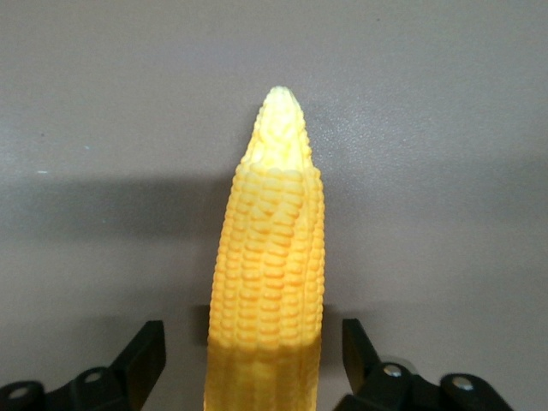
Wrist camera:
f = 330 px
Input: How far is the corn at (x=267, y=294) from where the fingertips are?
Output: 5.2 cm away.
